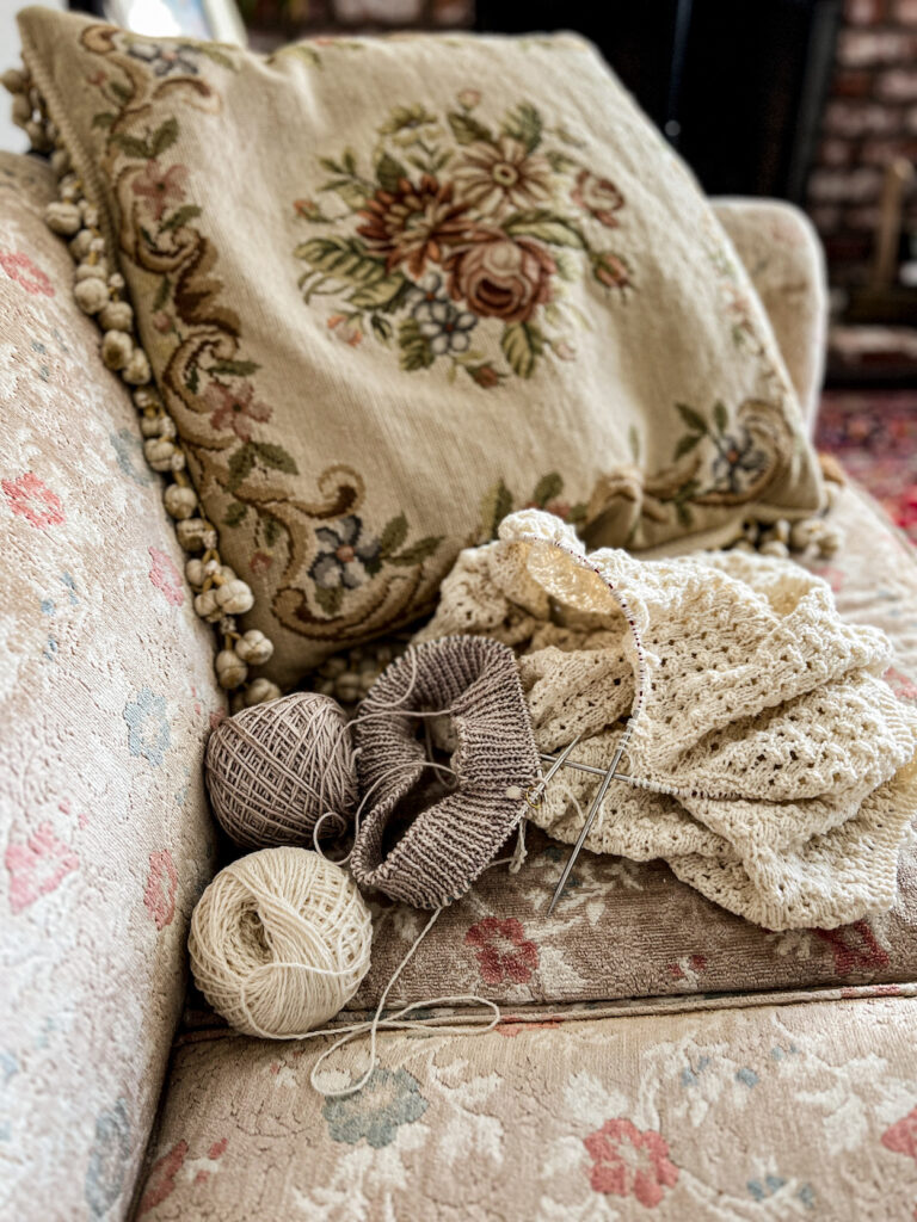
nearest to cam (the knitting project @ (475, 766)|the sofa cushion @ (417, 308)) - The knitting project.
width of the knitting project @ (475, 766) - 9.4 centimetres.
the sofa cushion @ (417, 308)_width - 43.9 centimetres.
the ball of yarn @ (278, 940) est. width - 9.0 centimetres.
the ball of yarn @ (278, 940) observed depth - 64.6 centimetres.
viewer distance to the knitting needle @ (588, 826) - 69.6 centimetres.
